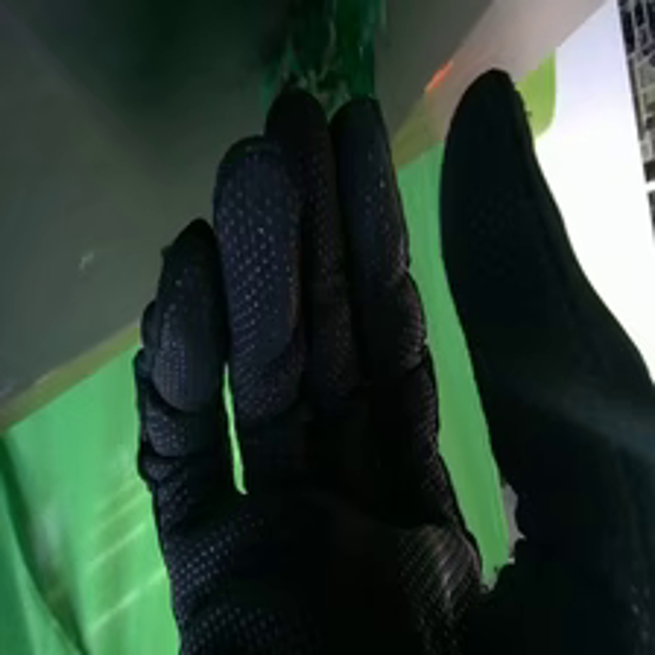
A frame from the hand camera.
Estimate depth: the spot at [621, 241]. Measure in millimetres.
2259

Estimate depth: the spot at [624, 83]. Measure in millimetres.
2332

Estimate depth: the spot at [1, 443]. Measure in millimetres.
1059

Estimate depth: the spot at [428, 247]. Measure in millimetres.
1375

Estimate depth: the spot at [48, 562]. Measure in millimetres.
1093

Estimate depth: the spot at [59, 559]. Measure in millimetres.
1101

